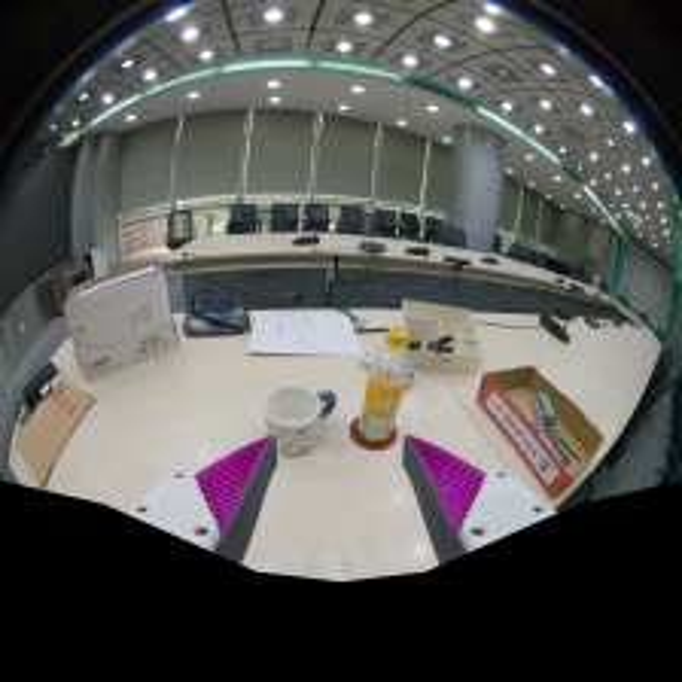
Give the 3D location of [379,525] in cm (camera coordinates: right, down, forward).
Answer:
(5.4, 26.7, 31.3)

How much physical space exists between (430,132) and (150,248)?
6260 millimetres

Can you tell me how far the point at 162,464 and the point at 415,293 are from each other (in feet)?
7.117

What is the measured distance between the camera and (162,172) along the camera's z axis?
10.706 ft

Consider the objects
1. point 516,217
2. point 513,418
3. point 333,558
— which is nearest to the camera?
point 333,558

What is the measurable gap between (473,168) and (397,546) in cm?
494.1

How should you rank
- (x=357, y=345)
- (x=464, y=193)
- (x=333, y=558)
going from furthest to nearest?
(x=464, y=193) → (x=357, y=345) → (x=333, y=558)

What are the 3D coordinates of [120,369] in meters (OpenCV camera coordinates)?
(-0.586, 0.079, 0.514)

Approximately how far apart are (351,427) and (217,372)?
33.4cm

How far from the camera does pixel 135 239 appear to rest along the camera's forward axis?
3.667m

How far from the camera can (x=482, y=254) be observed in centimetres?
284.3

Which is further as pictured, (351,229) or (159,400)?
(351,229)

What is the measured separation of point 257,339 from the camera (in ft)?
2.262

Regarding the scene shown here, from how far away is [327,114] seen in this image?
386.4cm

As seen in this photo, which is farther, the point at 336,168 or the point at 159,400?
the point at 336,168

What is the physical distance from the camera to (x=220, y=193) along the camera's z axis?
4.038m

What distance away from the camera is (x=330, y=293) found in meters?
2.053

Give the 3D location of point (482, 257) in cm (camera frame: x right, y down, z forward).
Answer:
(161.0, -94.6, 262.9)

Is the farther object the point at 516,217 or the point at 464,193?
the point at 516,217

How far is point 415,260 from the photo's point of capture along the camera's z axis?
6.361ft

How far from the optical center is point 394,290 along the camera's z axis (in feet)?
7.015

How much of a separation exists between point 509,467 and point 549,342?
2.631ft

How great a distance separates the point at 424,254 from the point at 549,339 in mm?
1371
